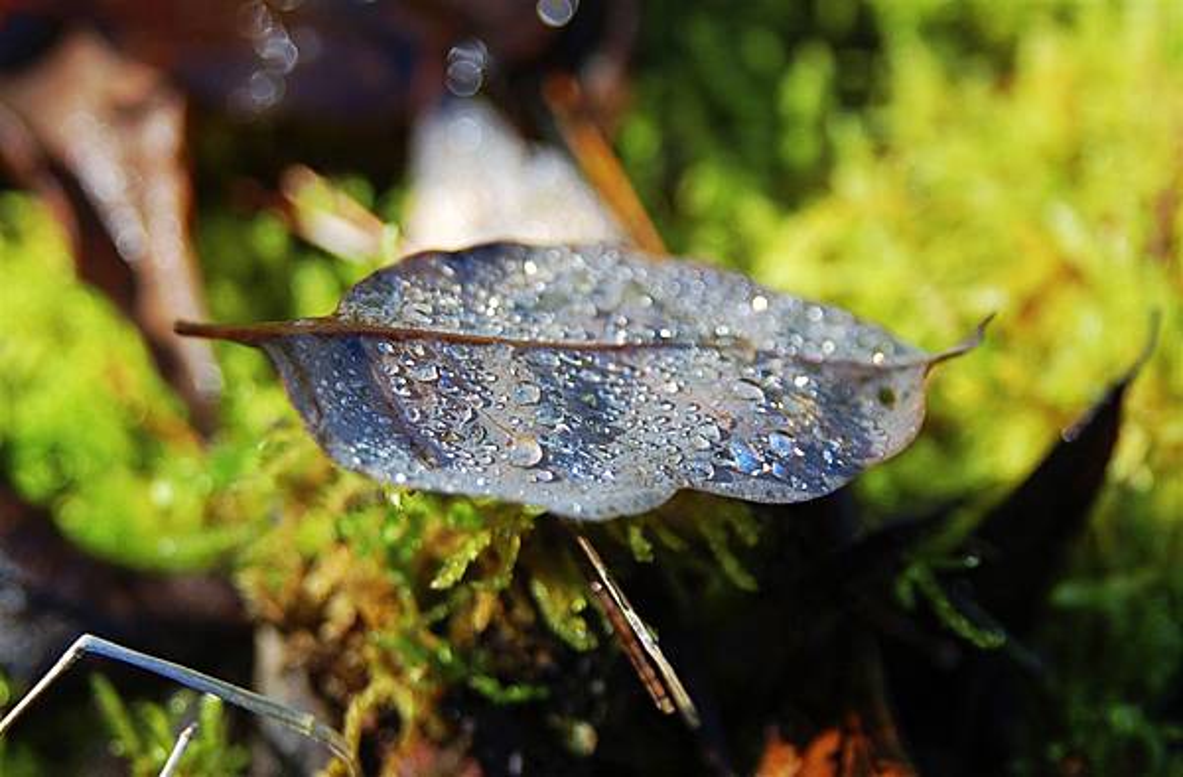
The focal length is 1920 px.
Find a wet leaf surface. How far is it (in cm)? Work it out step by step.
Location: (592, 379)
Edges: (178, 326), (923, 403)
Span in pixels = sqrt((923 - 178)**2 + (403 - 326)**2) = 749 px
Actual span ~ 4.7 cm
Distance from the camera = focal length * actual span / span in pixels = 1920 * 4.7 / 749 = 12.0 cm
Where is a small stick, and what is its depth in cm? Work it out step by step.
Location: (639, 641)
Edges: (576, 535), (691, 726)
Span in pixels = sqrt((691 - 576)**2 + (726 - 535)**2) = 223 px
Actual span ~ 1.4 cm
Distance from the camera = focal length * actual span / span in pixels = 1920 * 1.4 / 223 = 12.1 cm
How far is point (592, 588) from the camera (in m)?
0.13
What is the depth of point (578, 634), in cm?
12.5
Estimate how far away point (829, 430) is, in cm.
12.2
